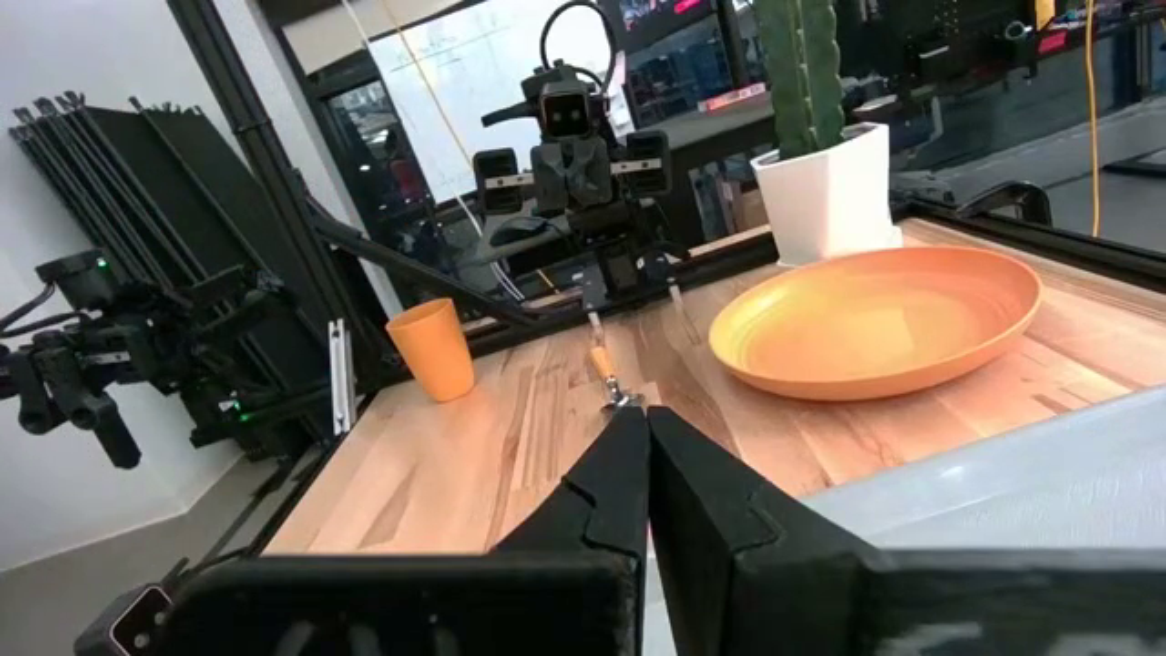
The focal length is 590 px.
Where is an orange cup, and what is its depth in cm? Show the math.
Pixel: (427, 336)
Edge pixels: (414, 306), (459, 396)
Span in pixels = √((459 − 414)² + (396 − 306)²) = 101 px
Physical span ≈ 11.7 cm
Distance = focal length × physical span ÷ span in pixels = 590 × 11.7 ÷ 101 = 68.3 cm
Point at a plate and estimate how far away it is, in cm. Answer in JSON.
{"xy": [871, 325], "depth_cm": 51.2}
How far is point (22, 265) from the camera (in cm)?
244.5
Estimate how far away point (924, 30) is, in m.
2.057
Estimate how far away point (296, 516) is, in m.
0.542
